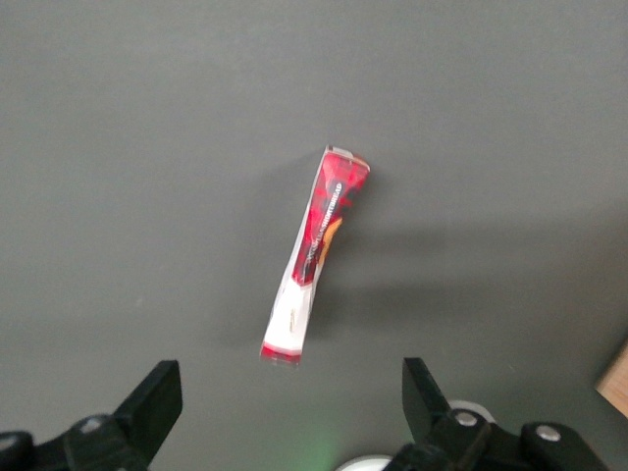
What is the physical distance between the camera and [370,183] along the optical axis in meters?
0.431

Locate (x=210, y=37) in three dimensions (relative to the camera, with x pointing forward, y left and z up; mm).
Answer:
(386, 108, 207)

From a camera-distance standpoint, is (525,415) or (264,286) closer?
(264,286)

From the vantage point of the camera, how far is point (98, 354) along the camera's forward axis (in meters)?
0.492

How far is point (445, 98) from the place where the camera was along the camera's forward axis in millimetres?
405

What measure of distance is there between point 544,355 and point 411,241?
0.807 ft

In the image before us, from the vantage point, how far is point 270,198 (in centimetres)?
43.5

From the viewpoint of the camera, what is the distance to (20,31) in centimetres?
38.3

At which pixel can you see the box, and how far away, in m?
(316, 250), 0.362 m

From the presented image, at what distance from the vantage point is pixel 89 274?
0.459 m

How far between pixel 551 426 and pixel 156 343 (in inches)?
18.96

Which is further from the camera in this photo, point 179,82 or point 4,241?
point 4,241

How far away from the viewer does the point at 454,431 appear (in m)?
0.098

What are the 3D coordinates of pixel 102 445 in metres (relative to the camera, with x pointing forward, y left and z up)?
(0.094, 0.053, -0.051)

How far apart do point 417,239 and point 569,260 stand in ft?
0.627

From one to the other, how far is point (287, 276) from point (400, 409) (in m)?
0.274

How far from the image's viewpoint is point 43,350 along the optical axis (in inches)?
19.28

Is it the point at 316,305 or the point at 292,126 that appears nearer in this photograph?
the point at 292,126
